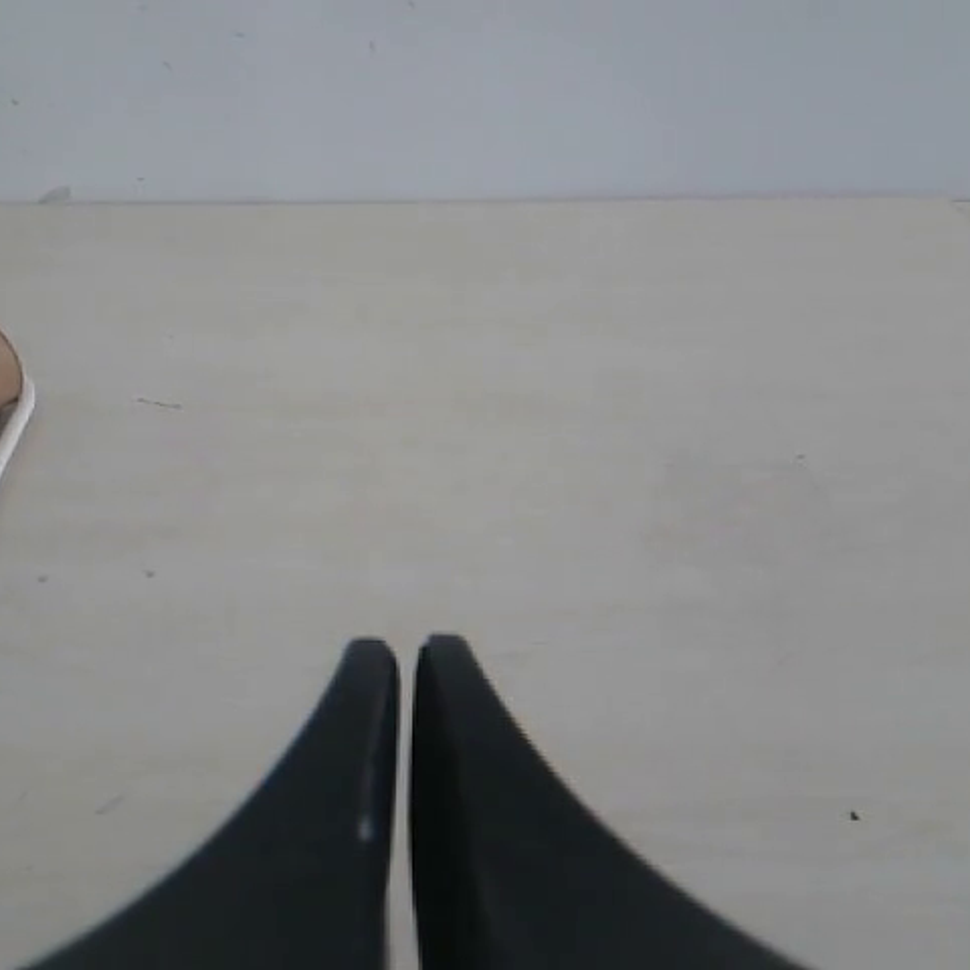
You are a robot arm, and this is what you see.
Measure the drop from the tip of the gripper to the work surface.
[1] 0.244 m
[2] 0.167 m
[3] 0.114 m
2
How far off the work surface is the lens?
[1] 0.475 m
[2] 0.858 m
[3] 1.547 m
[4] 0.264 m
4
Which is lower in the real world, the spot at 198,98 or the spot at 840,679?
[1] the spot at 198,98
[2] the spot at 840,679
2
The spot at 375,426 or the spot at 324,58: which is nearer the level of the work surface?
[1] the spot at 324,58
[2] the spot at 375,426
2
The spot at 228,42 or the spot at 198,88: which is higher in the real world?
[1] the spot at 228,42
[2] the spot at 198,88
1
